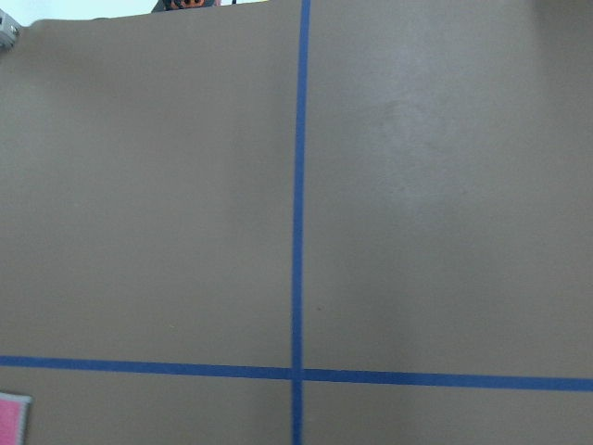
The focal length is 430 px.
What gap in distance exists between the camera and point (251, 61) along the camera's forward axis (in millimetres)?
468

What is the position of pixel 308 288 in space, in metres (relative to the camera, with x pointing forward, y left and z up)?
(0.395, -0.011, -0.063)

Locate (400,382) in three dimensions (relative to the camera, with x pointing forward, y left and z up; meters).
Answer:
(0.364, -0.088, -0.137)

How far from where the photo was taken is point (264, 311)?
39.6 cm

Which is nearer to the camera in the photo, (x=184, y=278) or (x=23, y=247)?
(x=184, y=278)

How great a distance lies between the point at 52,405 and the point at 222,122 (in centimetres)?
32.2

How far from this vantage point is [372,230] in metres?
0.401

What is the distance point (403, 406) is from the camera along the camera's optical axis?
0.359 m

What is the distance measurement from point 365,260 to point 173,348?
0.646 ft

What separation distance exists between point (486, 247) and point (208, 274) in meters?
0.259

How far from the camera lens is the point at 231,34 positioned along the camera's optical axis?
0.480 metres

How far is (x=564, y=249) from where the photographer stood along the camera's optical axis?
0.372 meters

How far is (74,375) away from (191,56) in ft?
1.159

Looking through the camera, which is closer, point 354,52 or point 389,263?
point 389,263

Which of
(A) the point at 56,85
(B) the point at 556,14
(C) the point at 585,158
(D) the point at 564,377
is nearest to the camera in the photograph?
(D) the point at 564,377

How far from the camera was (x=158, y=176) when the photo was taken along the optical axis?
448 mm

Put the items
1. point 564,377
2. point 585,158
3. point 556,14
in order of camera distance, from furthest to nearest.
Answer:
point 556,14
point 585,158
point 564,377

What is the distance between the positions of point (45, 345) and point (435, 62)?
1.575 feet

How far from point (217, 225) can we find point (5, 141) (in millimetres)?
280

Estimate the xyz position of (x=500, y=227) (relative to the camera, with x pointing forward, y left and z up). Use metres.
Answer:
(0.384, -0.184, -0.006)

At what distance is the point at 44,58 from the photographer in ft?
1.674

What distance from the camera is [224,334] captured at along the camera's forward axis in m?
0.396

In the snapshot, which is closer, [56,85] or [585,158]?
[585,158]
